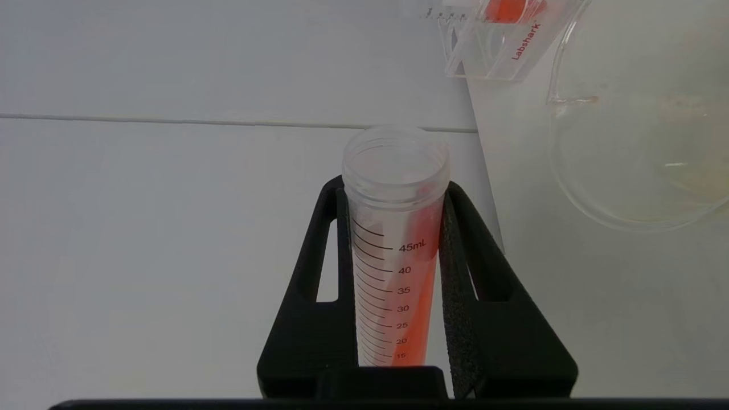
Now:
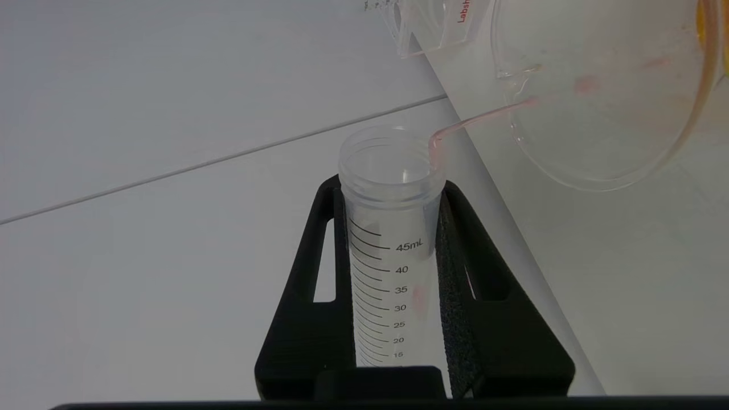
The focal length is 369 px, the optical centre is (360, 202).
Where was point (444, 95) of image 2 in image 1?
[475, 130]
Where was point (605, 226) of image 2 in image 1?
[603, 299]
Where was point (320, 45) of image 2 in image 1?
[369, 47]
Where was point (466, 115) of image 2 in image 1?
[491, 154]
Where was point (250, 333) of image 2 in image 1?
[215, 302]
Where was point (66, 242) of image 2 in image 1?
[63, 158]
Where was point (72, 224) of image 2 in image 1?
[75, 141]
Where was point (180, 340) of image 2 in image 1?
[142, 288]
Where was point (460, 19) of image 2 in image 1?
[514, 56]
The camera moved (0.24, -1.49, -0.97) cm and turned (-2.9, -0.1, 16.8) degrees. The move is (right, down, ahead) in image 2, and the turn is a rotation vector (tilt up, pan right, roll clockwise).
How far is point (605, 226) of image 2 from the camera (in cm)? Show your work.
Match in image 1: (603, 299)
Lens distortion: small
Corrected for the turn = (603, 299) rotated by (2.9, 0.1, -16.8) degrees = (617, 206)
Parallax in y = 206 - 226 = -20 px
Pixels from centre = 206 - 202 = 4 px
Depth = (focal length · move down - pixels from centre · move ahead) / parallax = (369 · (-1.49) - 4 · (-0.97)) / (-20) = (-549.81 - (-3.88)) / (-20) = -545.93 / (-20) = 27.3 cm
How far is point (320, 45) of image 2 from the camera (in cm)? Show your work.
Match in image 1: (369, 47)
Lens distortion: small
Corrected for the turn = (369, 47) rotated by (2.9, 0.1, -16.8) degrees = (321, 29)
Parallax in y = 29 - 45 = -16 px
Pixels from centre = 29 - 202 = -173 px
Depth = (focal length · move down - pixels from centre · move ahead) / parallax = (369 · (-1.49) - (-173) · (-0.97)) / (-16) = (-549.81 - 167.81) / (-16) = -717.62 / (-16) = 44.9 cm
